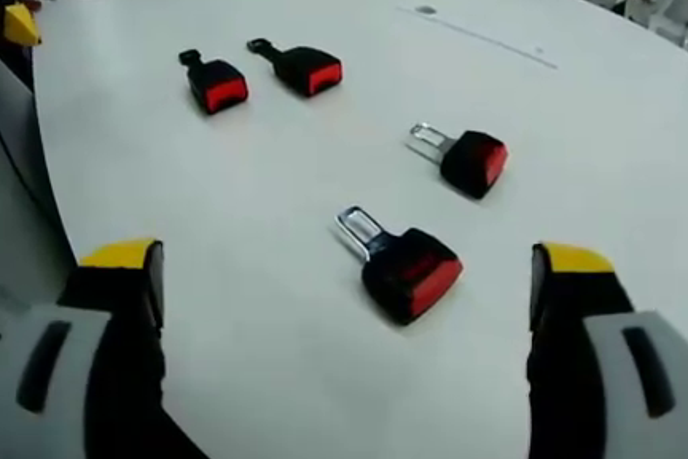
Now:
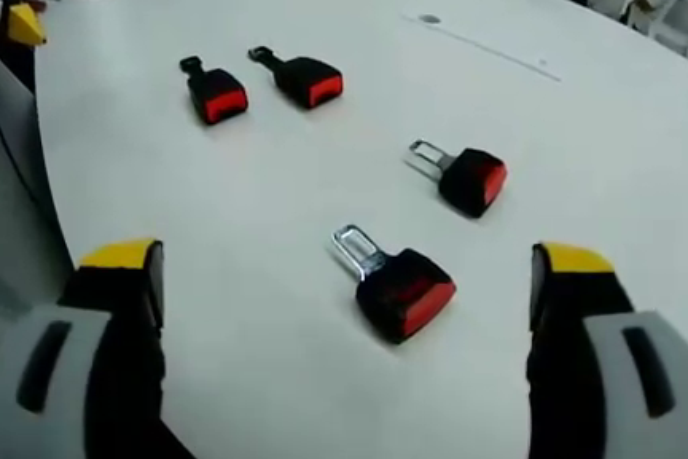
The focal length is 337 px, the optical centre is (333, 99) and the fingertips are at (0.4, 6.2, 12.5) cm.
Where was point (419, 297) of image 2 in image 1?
[426, 275]
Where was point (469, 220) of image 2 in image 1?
[471, 202]
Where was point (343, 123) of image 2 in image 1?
[343, 110]
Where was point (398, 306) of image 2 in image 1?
[405, 285]
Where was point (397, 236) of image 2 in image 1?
[401, 216]
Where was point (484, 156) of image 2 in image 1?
[485, 138]
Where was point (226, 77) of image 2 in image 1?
[226, 67]
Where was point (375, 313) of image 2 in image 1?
[381, 293]
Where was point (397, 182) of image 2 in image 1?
[398, 165]
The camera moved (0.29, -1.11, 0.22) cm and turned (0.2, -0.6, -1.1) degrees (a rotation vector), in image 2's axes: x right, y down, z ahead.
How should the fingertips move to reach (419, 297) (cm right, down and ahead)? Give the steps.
Same point in image 1: (426, 275)
Lens distortion: too large to triangulate
Estimated depth ≈ 16.2 cm
Right of the camera ≈ 4.9 cm
Down from the camera ≈ 11.1 cm
Offset = (right, down, depth) - fingertips = (4.9, 11.1, 16.2) - (0.4, 6.2, 12.5) = (4.5, 4.9, 3.7) cm
Between the fingers? no
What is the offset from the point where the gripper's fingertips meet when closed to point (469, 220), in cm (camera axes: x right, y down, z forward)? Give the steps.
Same point in image 1: (471, 202)
Lens distortion: too large to triangulate
Estimated depth ≈ 23.7 cm
Right of the camera ≈ 10.6 cm
Down from the camera ≈ 9.5 cm
Offset = (right, down, depth) - fingertips = (10.6, 9.5, 23.7) - (0.4, 6.2, 12.5) = (10.2, 3.3, 11.2) cm
Between the fingers? no
